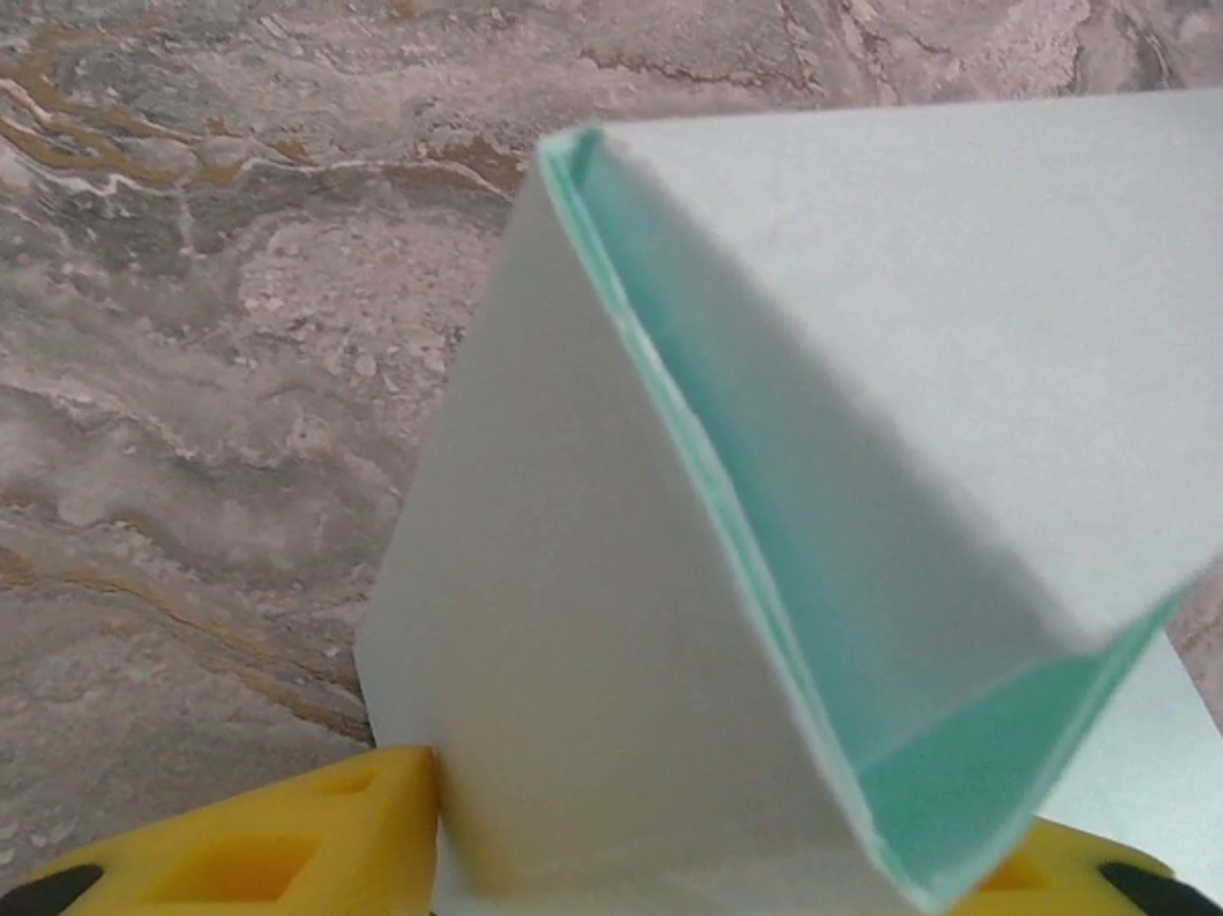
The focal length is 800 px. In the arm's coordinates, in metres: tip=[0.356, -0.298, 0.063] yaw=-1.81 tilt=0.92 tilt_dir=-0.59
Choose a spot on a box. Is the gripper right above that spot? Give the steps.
Box: pixel (615, 672)
Spot straight below the gripper: (593, 790)
Gap right in the image: about -0.015 m, after correcting for the viewing angle (in raw pixels, the point is right of the landing spot)
Gap up in the image: about 0.007 m
Image right, in the arm's axes = (cos(yaw), sin(yaw)) = (cos(-1.81), sin(-1.81)) = (-0.237, -0.972)
Image up, in the arm's axes = (-sin(yaw), cos(yaw)) = (0.972, -0.237)
Move = gap right * image right + gap up * image up = -0.015 * (-0.237, -0.972) + 0.007 * (0.972, -0.237) = (0.010, 0.013) m
Goal = tip + move = (0.356, -0.298) + (0.010, 0.013) = (0.366, -0.285) m
Distance to move = sqrt(0.010^2 + 0.013^2) = 0.016 m
Lined up (within 0.02 m)? 0.016 < 0.02, so yes
